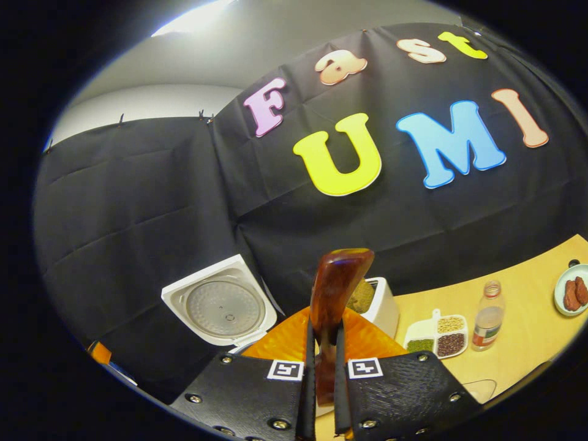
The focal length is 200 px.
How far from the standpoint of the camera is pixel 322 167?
75.4cm

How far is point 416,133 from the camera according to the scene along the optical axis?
0.518m

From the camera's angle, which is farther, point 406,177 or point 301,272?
point 301,272

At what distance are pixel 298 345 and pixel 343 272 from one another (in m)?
0.050

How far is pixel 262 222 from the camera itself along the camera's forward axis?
0.992 metres

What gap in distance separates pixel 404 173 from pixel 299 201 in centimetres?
45.0

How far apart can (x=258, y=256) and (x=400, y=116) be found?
1014 mm

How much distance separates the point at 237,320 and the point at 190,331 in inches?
30.74

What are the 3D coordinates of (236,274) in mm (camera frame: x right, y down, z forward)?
(-135, 136, 424)

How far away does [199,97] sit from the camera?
67.22 inches

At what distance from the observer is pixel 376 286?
17.74 inches

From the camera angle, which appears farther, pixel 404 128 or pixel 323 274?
pixel 404 128

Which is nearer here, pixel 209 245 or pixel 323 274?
pixel 323 274

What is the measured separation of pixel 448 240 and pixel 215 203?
45.53 inches

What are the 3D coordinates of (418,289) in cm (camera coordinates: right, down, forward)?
(47.8, 31.0, 61.8)

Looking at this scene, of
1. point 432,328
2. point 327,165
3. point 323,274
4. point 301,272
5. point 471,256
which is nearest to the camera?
point 323,274

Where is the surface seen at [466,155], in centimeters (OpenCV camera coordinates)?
(54.7, -24.9, 42.5)

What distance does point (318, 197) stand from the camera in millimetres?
796

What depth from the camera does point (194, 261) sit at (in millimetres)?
959

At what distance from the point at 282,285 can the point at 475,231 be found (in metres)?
0.952

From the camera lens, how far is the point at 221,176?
110.8cm

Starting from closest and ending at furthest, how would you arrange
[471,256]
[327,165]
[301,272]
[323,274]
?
1. [323,274]
2. [471,256]
3. [327,165]
4. [301,272]

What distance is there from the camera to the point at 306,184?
0.812m
